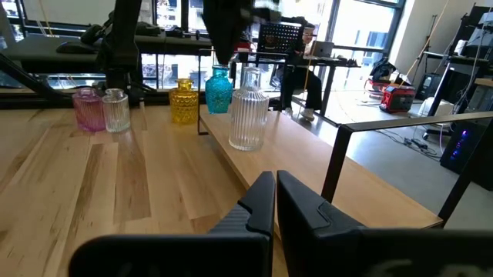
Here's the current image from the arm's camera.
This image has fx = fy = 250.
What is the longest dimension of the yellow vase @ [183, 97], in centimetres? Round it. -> 11 centimetres
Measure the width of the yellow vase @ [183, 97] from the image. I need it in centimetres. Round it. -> 7 centimetres
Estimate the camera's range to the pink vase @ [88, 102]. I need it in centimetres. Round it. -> 50 centimetres
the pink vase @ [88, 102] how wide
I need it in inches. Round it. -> 2 inches
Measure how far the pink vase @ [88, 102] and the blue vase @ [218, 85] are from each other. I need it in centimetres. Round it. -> 29 centimetres
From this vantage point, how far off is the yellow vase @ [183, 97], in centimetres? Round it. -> 59 centimetres
